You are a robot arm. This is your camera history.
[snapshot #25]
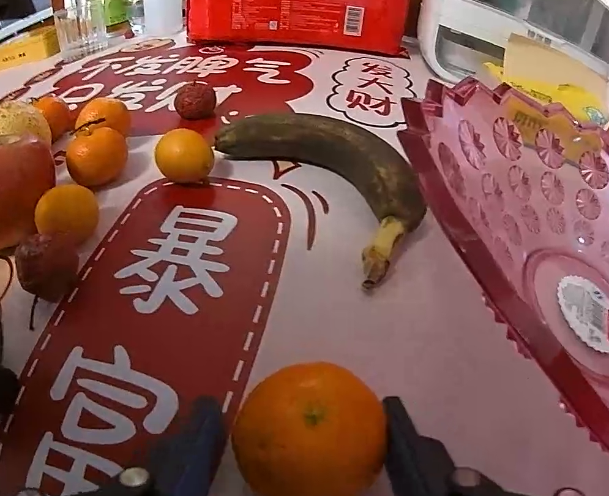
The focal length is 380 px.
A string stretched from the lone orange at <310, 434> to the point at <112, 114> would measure 22.9 cm.
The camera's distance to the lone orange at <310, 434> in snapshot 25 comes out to 8.6 cm.
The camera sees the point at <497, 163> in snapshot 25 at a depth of 20.4 cm.
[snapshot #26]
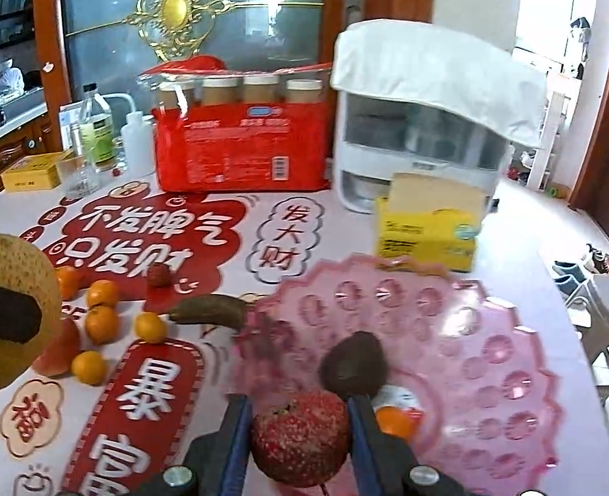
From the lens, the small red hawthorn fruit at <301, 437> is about 9.2 cm away.
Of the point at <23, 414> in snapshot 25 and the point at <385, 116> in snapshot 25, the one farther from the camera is the point at <385, 116> in snapshot 25.
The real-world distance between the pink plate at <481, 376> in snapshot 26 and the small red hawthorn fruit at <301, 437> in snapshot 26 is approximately 28.1 cm.
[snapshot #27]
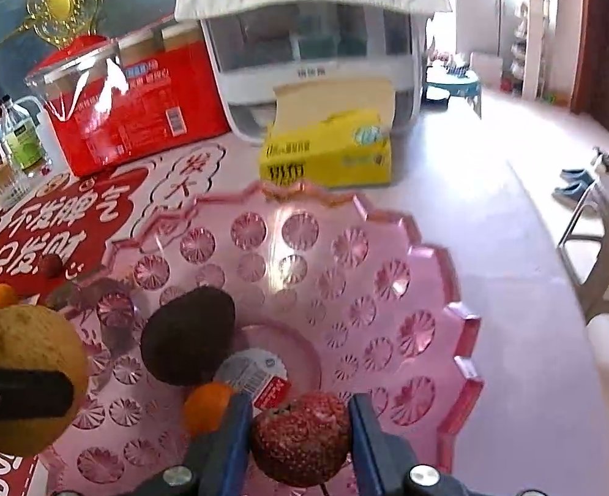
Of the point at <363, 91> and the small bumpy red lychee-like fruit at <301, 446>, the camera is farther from the point at <363, 91>.
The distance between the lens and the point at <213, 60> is 41.6 cm.
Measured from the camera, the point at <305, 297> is 27.7 cm away.
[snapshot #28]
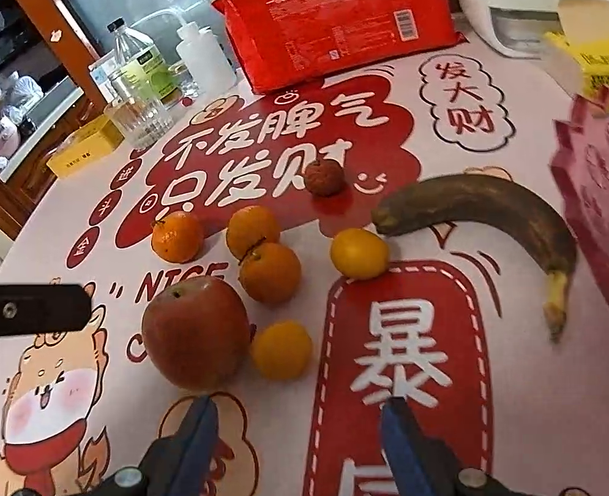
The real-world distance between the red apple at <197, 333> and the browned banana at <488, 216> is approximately 18.9 cm.
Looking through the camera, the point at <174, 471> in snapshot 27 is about 7.1 cm away.
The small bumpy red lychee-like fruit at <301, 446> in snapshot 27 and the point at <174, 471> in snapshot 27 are 3.6 cm apart.
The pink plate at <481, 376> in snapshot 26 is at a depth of 30.8 cm.
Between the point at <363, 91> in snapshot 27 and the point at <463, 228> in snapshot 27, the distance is 17.6 cm.
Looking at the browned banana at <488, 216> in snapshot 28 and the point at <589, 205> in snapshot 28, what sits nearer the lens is the point at <589, 205> in snapshot 28.
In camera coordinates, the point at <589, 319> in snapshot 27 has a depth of 96.4 cm.
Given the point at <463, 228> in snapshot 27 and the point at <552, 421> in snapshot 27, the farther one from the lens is the point at <463, 228> in snapshot 27.
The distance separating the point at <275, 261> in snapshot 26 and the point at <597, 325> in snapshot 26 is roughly 115.7 cm.
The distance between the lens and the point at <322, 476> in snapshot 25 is 8.2 cm.
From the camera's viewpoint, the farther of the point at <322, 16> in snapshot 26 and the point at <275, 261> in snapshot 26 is the point at <322, 16> in snapshot 26.
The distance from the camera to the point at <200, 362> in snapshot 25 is 13.4 cm.
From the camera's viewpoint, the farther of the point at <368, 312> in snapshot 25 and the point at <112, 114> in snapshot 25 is the point at <112, 114> in snapshot 25.
